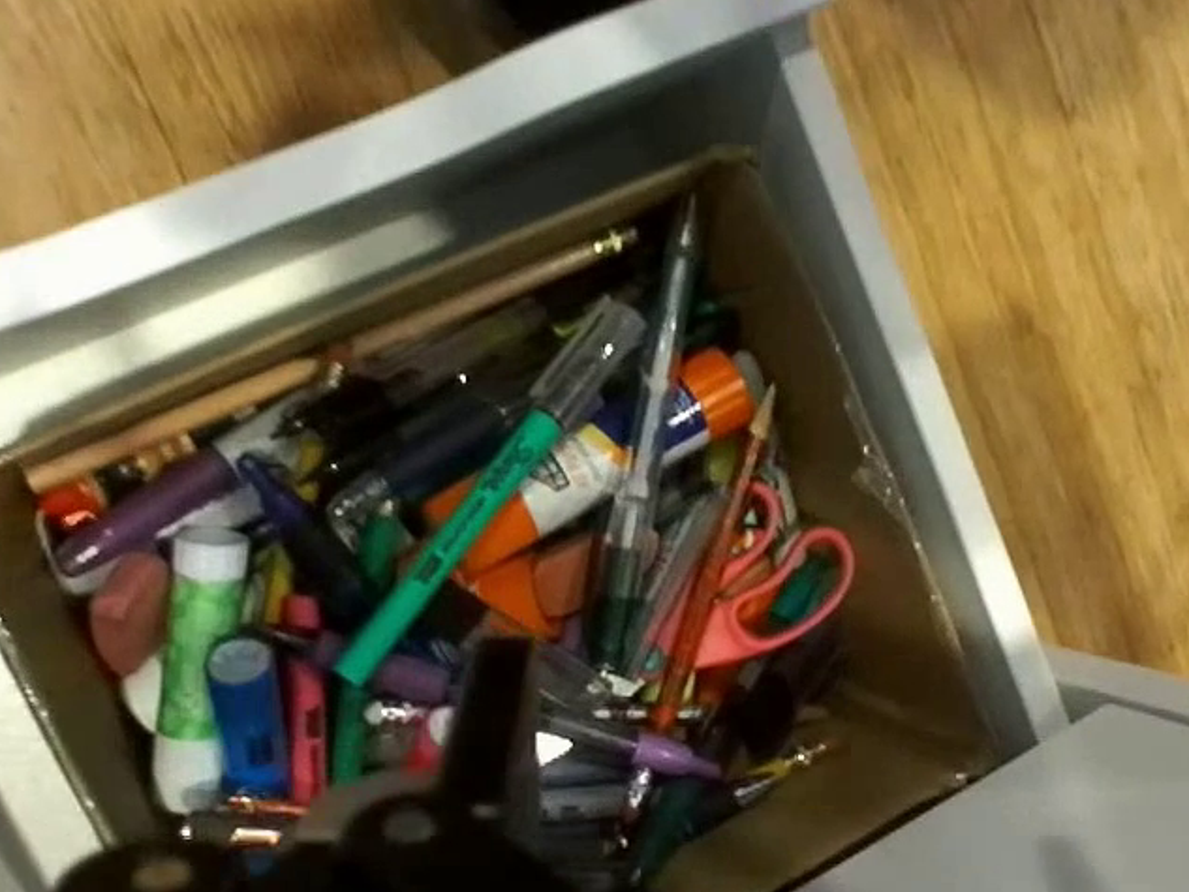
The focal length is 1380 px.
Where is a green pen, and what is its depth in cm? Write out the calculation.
Pixel: (570, 385)
Opposite edges: (356, 685), (628, 306)
Apparent size = √((628 − 356)² + (685 − 306)²) = 467 px
Real size ≈ 13.3 cm
Distance = focal length × real size ÷ apparent size = 1380 × 13.3 ÷ 467 = 39.3 cm
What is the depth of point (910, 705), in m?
0.44
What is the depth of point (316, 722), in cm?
38.0
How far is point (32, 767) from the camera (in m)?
0.41
